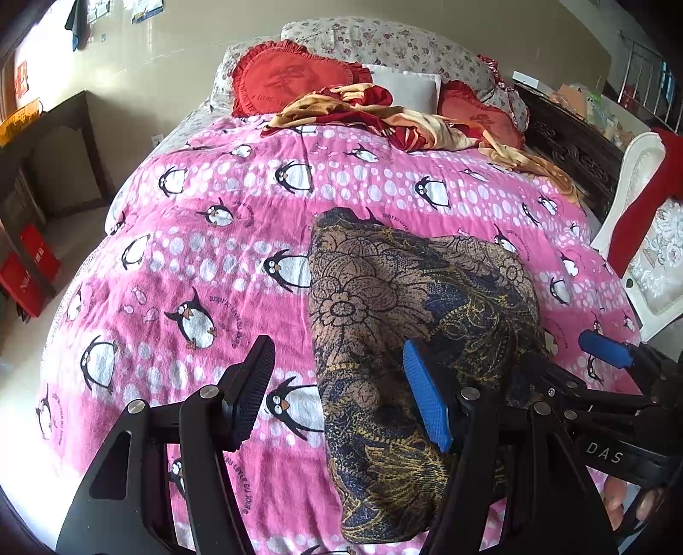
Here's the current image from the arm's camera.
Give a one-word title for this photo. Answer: Bedroom
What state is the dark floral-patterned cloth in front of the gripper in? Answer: Folded and lying flat
What's the z-distance of the spot at pixel (298, 123) from the camera? Measure in meters. Answer: It's 0.378 m away.
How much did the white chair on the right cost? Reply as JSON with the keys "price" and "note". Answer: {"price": null, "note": "The photo doesn't show what the chair cost."}
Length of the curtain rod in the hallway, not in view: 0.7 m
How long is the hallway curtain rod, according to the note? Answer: The note gives the hallway curtain rod's length as 0.7 m.
